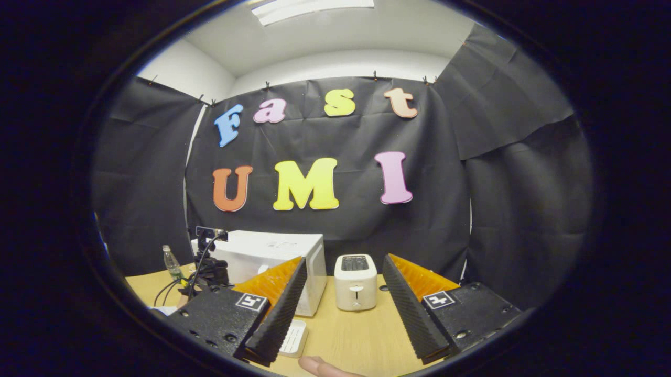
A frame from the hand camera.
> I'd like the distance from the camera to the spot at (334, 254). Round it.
0.82 m
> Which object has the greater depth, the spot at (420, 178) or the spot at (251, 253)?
the spot at (420, 178)
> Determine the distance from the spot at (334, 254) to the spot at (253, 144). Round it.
0.88 m
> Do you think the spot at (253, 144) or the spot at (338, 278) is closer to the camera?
the spot at (338, 278)
